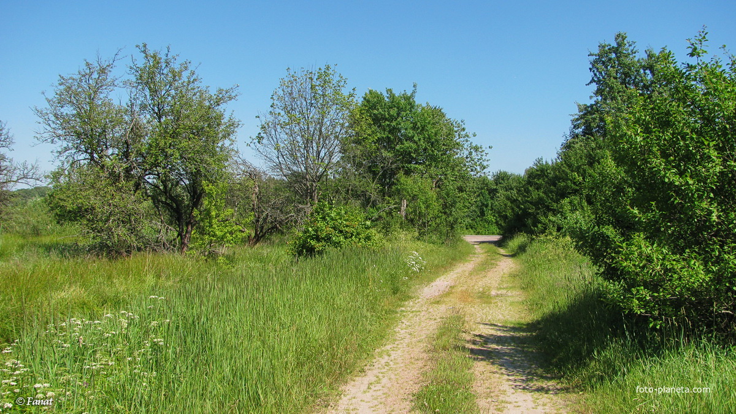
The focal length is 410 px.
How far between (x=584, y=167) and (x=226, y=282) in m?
15.3

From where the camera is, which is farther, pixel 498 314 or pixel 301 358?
pixel 498 314

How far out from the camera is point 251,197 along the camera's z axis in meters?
19.3

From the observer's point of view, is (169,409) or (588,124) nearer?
(169,409)

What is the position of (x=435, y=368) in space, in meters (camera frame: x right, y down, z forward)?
(0.92, 2.18, 5.56)

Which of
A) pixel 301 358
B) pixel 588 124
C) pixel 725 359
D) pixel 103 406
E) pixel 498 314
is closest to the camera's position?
pixel 103 406

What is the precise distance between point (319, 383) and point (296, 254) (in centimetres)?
873

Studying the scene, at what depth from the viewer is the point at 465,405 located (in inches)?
173

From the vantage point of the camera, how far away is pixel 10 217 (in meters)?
20.5

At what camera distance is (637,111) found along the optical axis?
16.8ft

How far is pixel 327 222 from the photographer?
524 inches

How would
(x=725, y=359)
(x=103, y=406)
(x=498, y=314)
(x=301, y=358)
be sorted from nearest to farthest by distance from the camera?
1. (x=103, y=406)
2. (x=725, y=359)
3. (x=301, y=358)
4. (x=498, y=314)

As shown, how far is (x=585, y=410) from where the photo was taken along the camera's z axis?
4.23 m

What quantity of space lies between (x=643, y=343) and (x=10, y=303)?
880 centimetres

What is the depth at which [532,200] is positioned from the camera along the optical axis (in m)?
25.4

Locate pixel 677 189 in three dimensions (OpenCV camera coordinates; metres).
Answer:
(3.45, -0.20, 4.58)

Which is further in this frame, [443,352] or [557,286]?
[557,286]

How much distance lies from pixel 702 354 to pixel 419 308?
568cm

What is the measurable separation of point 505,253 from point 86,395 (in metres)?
25.4

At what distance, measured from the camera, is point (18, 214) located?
68.8ft

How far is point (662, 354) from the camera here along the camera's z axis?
15.3 ft

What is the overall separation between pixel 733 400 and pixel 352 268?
7.45 metres

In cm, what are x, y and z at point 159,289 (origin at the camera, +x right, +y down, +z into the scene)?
(-349, 138, 686)
